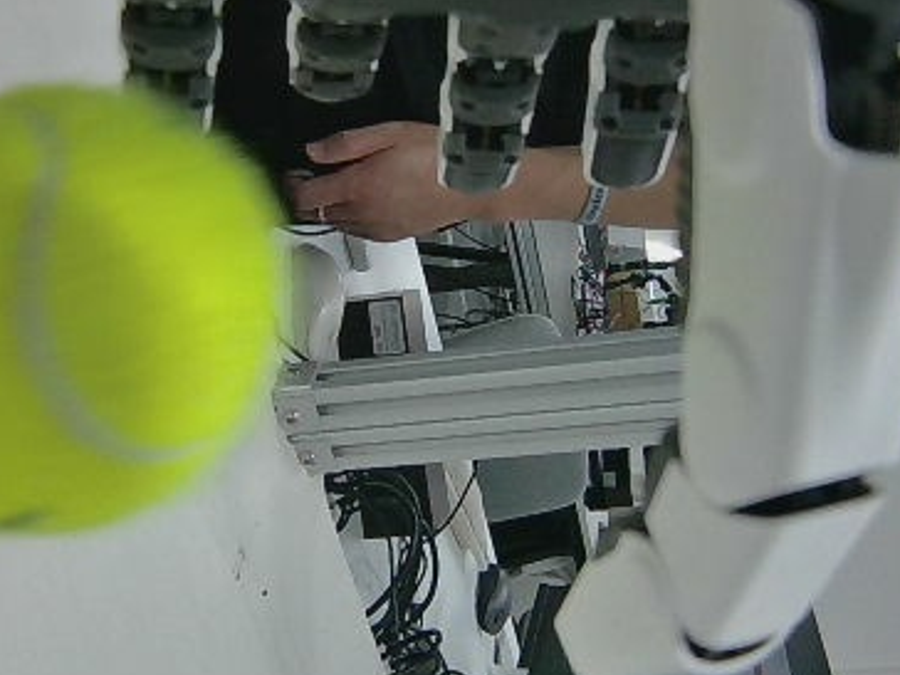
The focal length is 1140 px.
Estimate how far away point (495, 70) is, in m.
0.198
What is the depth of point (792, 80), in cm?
7.8
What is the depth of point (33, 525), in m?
0.128
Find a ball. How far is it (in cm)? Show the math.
Location: (53, 283)
Edge pixels: (48, 87), (48, 530)
Apparent size = 530 - 87 = 443 px
Physical size ≈ 4.9 cm
Depth = focal length · physical size / apparent size = 1140 · 4.9 / 443 = 12.6 cm
